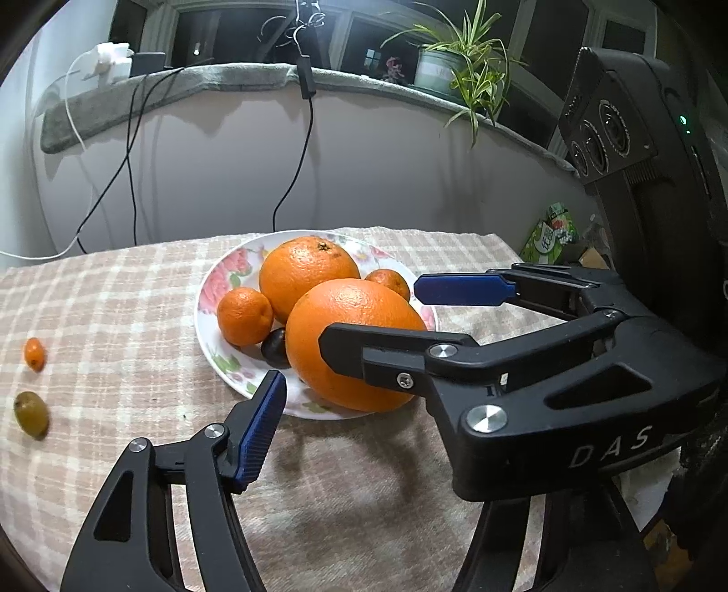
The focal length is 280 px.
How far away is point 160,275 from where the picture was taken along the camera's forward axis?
21.8cm

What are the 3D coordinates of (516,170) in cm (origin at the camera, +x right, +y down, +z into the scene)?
(37.0, -31.2, 53.0)

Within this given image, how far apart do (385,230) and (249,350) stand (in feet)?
0.831

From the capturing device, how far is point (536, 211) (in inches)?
25.76

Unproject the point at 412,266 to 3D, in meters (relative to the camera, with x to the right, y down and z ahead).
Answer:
(0.060, -0.042, 0.313)

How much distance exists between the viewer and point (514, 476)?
0.139ft

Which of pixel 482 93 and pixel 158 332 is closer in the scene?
pixel 158 332

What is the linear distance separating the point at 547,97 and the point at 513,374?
1.921m

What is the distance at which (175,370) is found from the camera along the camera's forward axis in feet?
0.534

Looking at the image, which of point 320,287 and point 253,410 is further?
point 320,287

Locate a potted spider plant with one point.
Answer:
(458, 58)

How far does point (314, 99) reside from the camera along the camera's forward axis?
32.6 centimetres

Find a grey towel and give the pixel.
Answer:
[219,77]

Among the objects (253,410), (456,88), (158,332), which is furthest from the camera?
(456,88)

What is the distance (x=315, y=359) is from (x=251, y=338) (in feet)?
0.200

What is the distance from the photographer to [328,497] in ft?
0.421

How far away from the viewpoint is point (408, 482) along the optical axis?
5.63 inches

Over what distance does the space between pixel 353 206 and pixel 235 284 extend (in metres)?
0.338

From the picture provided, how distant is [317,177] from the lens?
426mm
